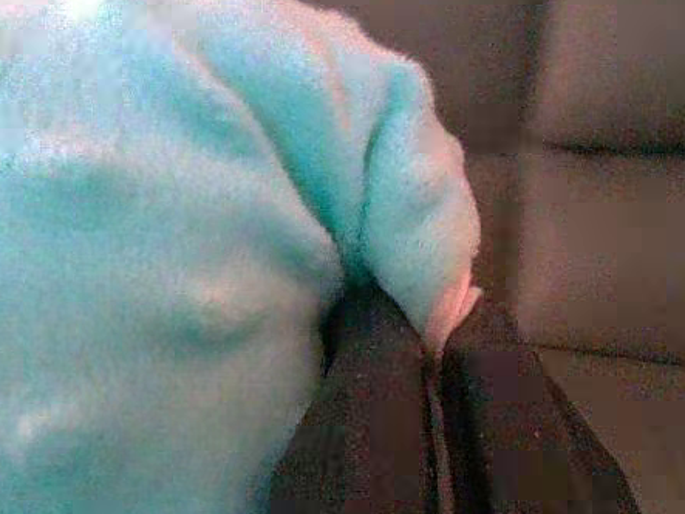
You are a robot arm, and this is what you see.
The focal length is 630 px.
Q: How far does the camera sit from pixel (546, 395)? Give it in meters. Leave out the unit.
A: 0.069
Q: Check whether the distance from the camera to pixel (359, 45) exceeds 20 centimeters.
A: no
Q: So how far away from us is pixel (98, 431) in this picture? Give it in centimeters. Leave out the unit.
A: 6.8
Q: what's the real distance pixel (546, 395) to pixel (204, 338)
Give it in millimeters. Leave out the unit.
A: 40
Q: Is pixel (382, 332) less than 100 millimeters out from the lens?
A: yes
